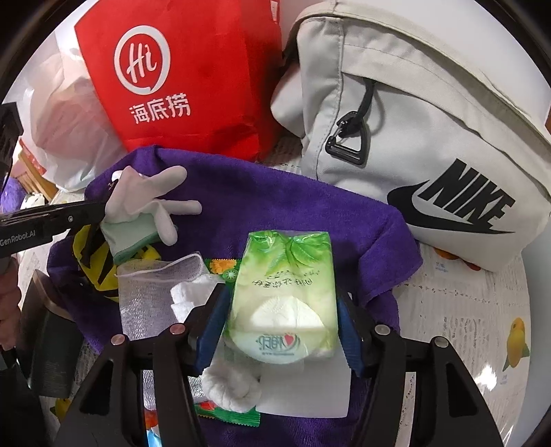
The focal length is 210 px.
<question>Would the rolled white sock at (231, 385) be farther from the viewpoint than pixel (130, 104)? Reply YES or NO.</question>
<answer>NO</answer>
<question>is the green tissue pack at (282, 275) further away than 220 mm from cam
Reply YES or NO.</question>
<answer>NO</answer>
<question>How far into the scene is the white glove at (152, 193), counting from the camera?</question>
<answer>16.8 cm</answer>
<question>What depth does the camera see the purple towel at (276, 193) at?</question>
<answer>18.9 cm</answer>
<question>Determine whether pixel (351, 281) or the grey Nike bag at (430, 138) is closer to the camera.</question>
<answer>The grey Nike bag at (430, 138)</answer>
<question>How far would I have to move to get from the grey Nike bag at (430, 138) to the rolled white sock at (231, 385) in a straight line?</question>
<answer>18.6 cm</answer>
